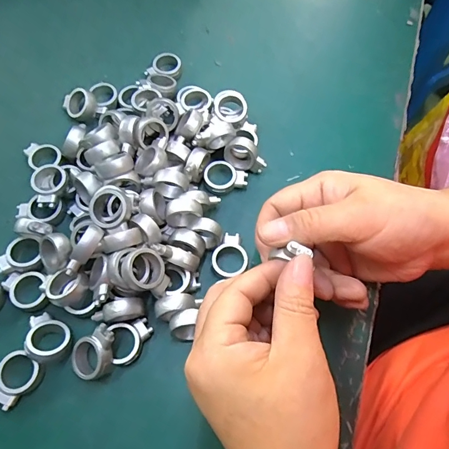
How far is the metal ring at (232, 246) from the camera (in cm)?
27.0
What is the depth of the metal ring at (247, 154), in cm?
29.6
